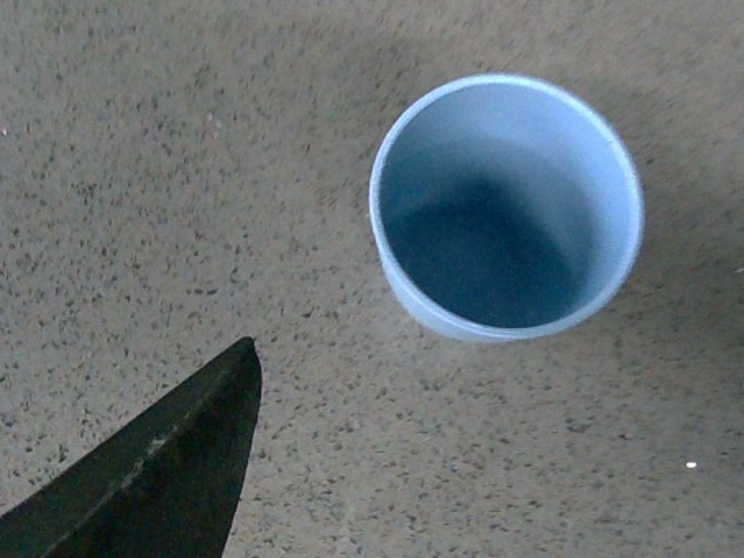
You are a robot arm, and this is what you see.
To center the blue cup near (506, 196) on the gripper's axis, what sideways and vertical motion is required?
0.7 cm to the right, then 5.0 cm down
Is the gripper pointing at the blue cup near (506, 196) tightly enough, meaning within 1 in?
no
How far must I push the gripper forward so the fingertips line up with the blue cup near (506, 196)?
roughly 15.3 cm
